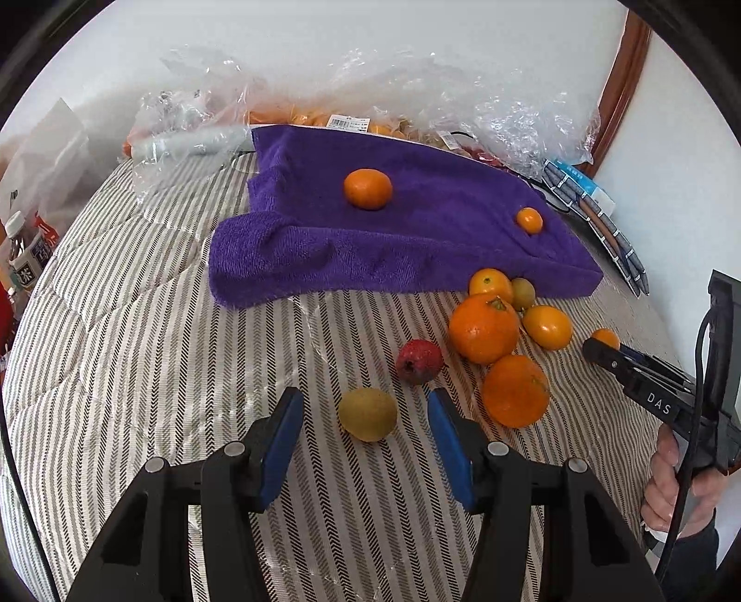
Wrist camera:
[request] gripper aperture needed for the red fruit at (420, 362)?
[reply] 22 millimeters
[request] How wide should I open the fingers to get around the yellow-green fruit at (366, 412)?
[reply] 25 millimeters
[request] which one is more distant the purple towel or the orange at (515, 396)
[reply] the purple towel
